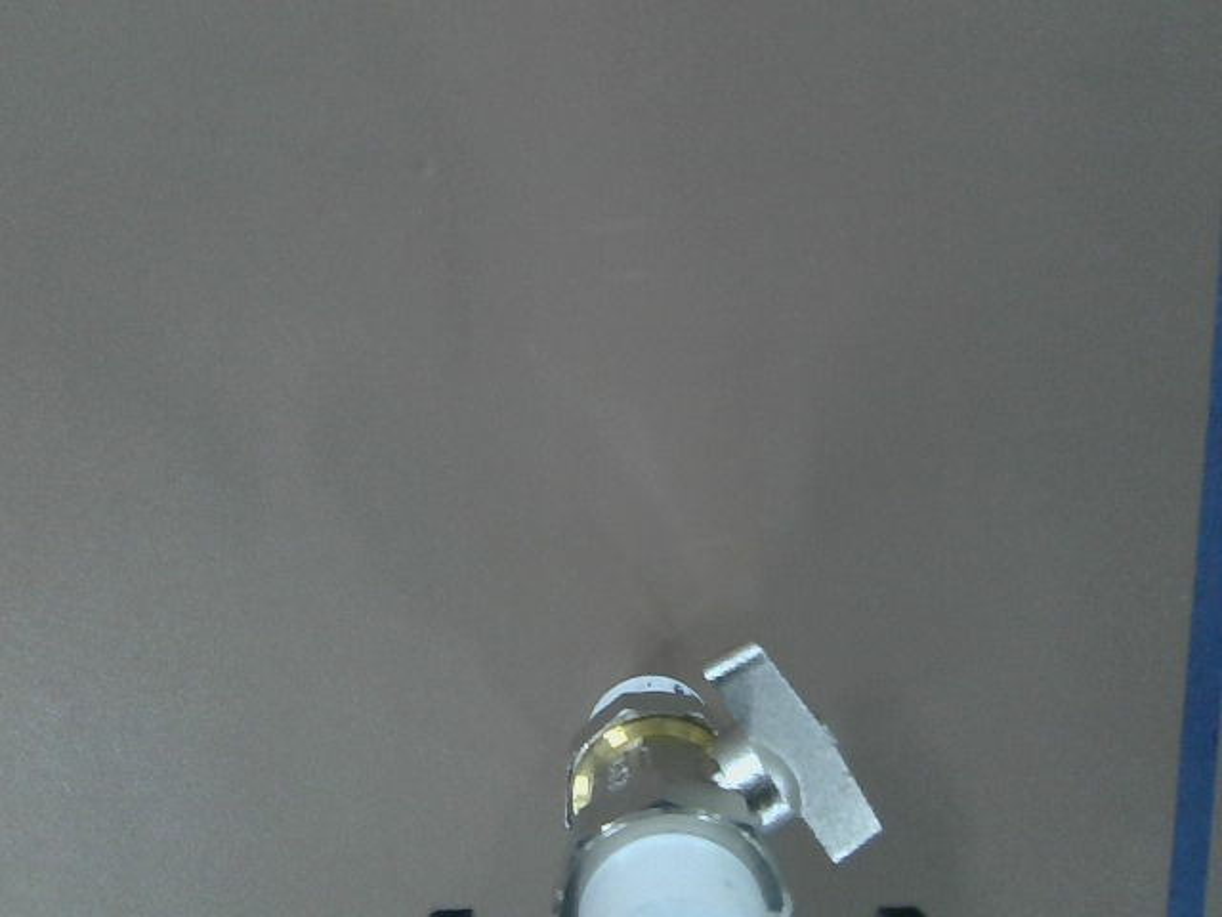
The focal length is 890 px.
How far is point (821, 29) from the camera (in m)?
0.209
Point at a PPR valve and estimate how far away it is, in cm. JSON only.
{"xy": [676, 801], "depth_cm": 16.5}
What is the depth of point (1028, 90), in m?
0.211
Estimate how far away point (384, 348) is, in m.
0.220
